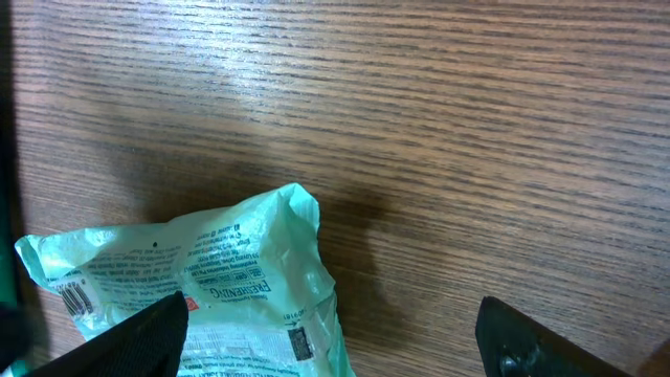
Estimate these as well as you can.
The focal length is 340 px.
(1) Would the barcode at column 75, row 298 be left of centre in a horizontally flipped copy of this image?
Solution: No.
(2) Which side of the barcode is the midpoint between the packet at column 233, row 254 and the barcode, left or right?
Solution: Right.
